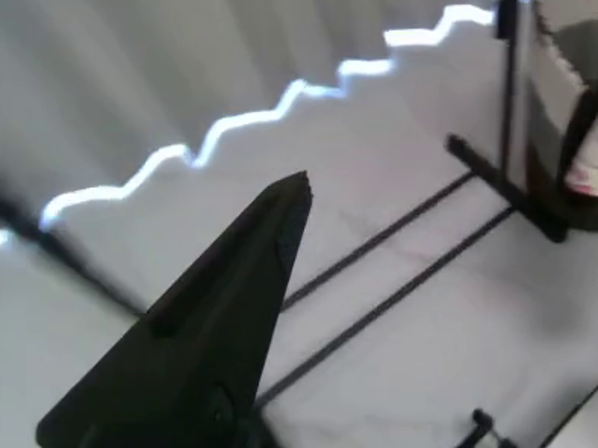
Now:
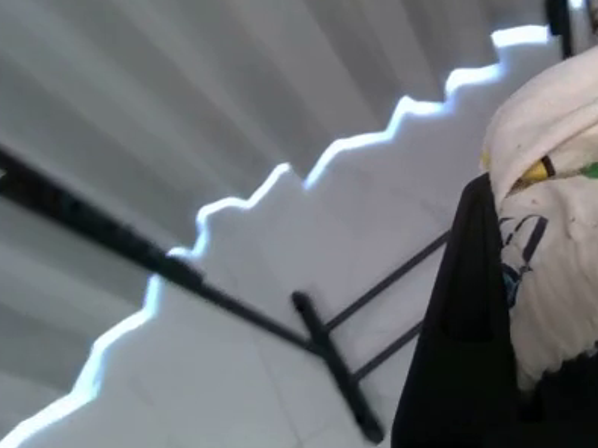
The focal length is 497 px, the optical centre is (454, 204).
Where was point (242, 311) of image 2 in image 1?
[127, 300]
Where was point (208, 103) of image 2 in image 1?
[81, 72]
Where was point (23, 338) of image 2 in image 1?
out of view
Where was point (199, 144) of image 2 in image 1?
[62, 121]
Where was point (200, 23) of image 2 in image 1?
out of view
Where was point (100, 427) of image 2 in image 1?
out of view
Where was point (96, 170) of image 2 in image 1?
out of view
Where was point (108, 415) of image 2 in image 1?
out of view
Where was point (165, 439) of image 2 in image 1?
out of view
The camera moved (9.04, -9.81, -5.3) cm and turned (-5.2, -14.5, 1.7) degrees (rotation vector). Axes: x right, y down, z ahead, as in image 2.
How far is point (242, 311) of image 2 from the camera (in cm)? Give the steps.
Match in image 1: (127, 300)
Lens distortion: small
With the camera's turn undone = (127, 300) rotated by (5.2, 14.5, -1.7) degrees = (289, 252)
Shift in y = 252 − 311 = -59 px
Pixels from centre = 252 − 204 = 48 px
Depth = (focal length × move down − pixels from centre × move ahead) ÷ shift = (497 × (-9.81) − 48 × (-5.3)) ÷ (-59) = (-4875.57 − (-254.4)) ÷ (-59) = -4621.17 ÷ (-59) = 78.3 cm
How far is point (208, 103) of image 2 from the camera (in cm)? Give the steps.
Match in image 1: (81, 72)
Lens distortion: small
With the camera's turn undone = (81, 72) rotated by (5.2, 14.5, -1.7) degrees = (239, 53)
Shift in y = 53 − 103 = -50 px
Pixels from centre = 53 − 204 = -151 px
Depth = (focal length × move down − pixels from centre × move ahead) ÷ shift = (497 × (-9.81) − (-151) × (-5.3)) ÷ (-50) = (-4875.57 − 800.3) ÷ (-50) = -5675.87 ÷ (-50) = 113.5 cm
